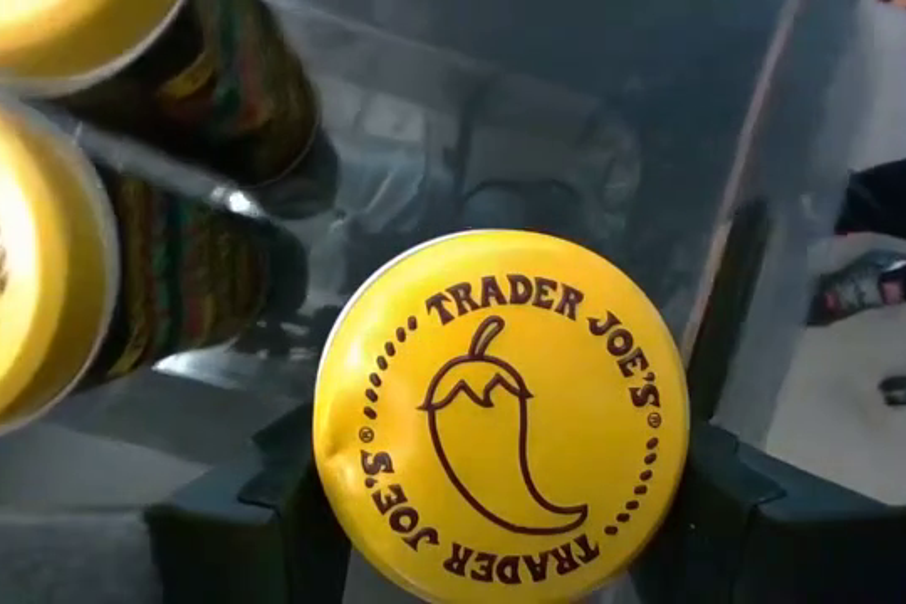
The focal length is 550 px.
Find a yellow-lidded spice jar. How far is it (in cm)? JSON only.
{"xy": [502, 411], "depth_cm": 6.6}
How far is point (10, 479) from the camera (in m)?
0.18
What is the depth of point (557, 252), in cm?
6.9
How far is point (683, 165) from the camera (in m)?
0.19
